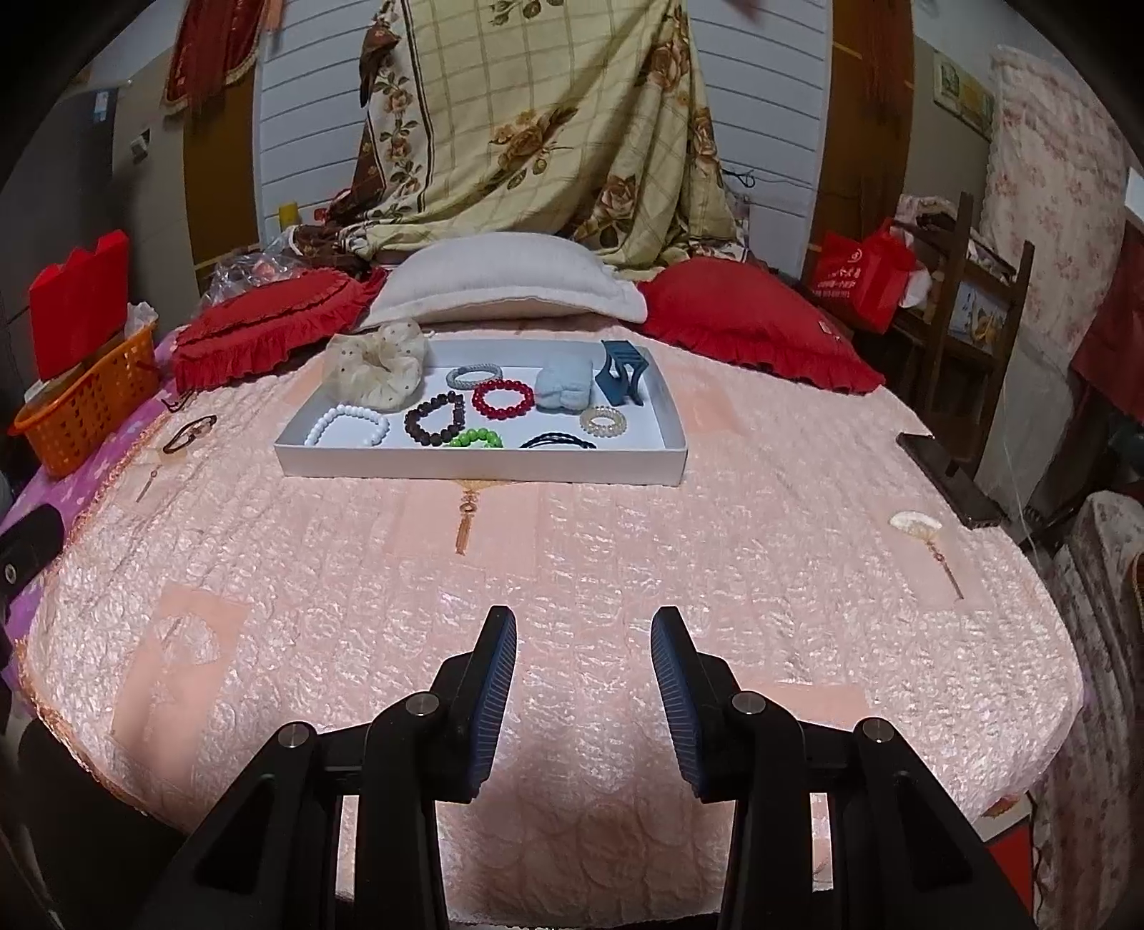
Query: What is the depth value of the grey pillow? (in centimetres)
Result: about 52.8 centimeters
Query: The red bag and the cream scrunchie at (378, 365): which of them is farther from the lens?
Result: the red bag
Query: Could you tell me the width of the pale blue scrunchie at (568, 384)? (in centimetres)
Result: about 5.1 centimeters
